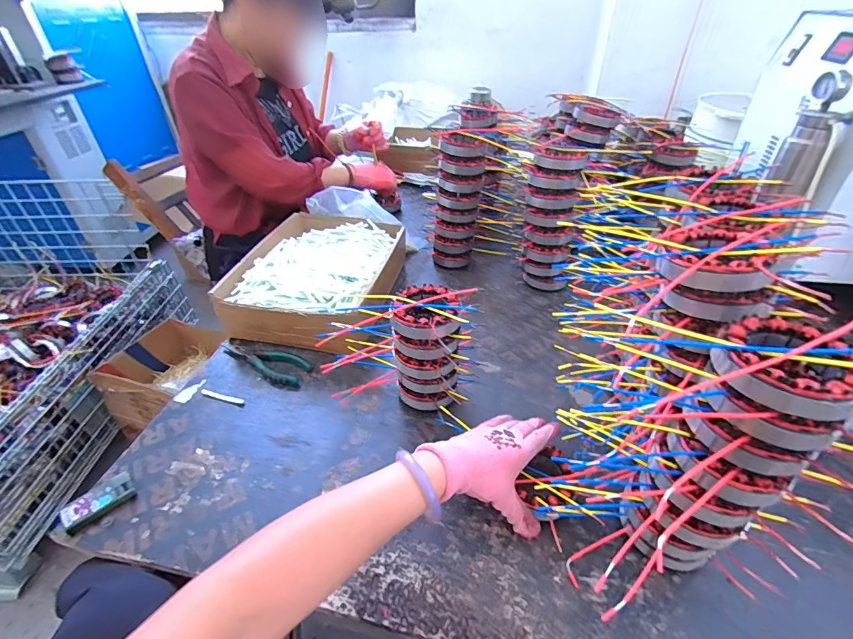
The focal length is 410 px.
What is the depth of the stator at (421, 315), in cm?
50.6
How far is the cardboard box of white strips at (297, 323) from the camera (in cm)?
75.7
